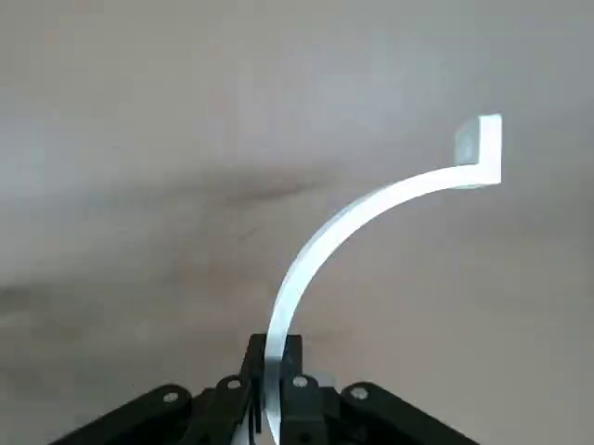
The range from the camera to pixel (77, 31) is 34.8 centimetres.
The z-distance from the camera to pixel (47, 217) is 38.5 centimetres.
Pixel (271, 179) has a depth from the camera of 38.1 centimetres.
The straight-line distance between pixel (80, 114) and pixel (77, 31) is 7.8 centimetres.
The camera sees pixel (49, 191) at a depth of 37.9 centimetres.
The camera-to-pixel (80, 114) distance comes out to 36.2 centimetres.
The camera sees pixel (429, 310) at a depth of 41.4 centimetres.
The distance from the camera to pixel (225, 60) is 35.5 centimetres.
